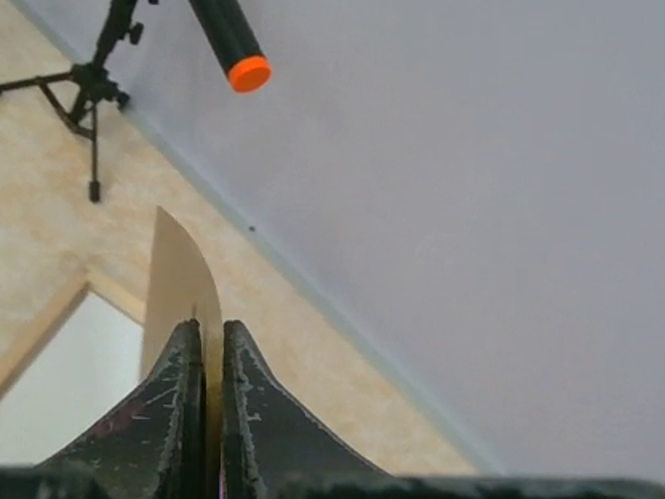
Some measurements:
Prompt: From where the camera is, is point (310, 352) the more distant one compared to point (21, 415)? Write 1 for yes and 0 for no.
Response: 1

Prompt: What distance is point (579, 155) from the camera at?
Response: 56.9 cm

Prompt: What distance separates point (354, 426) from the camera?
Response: 70.9 cm

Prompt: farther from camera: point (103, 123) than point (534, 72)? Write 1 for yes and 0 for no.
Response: 1

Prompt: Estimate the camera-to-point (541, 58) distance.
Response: 54.6 cm

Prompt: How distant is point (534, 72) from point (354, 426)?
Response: 37.5 cm

